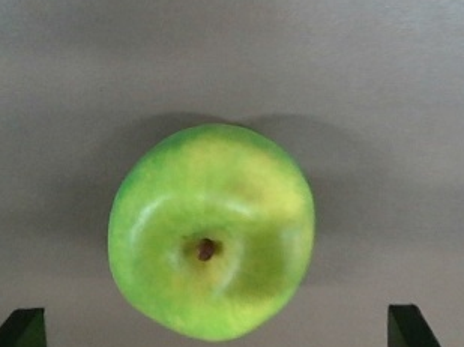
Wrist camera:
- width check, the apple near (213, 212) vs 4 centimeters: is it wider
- Yes.
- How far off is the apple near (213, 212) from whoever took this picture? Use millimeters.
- Approx. 201 millimeters.
